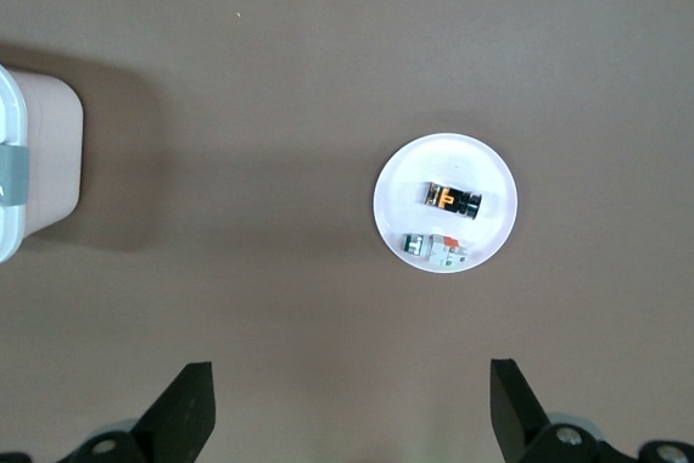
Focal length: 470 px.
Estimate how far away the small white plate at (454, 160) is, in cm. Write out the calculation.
Real size ≈ 18.5 cm
Edge pixels: (374, 202), (516, 202)
Apparent size = 516 - 374 = 142 px
Depth = focal length × real size / apparent size = 470 × 18.5 / 142 = 61.2 cm
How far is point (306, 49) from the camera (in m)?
0.596
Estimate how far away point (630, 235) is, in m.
0.618
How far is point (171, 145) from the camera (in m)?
0.633
